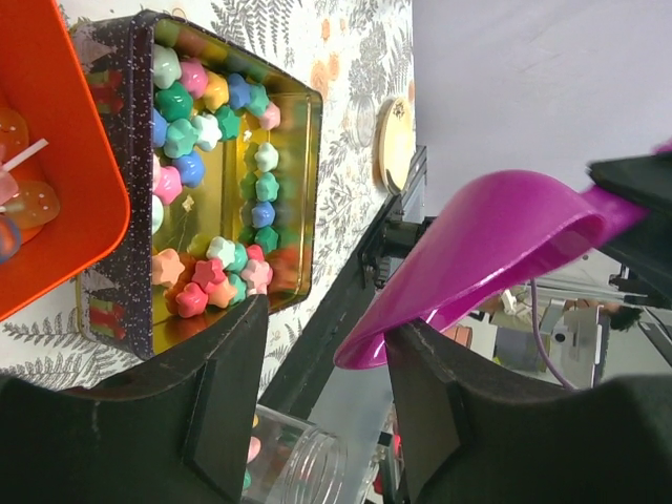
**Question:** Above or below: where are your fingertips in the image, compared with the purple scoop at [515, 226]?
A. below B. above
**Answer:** A.

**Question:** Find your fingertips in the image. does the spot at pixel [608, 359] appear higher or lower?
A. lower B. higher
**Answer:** A.

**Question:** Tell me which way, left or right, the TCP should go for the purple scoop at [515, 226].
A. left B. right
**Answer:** B.

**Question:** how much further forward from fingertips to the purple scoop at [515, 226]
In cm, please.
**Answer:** 1.0 centimeters

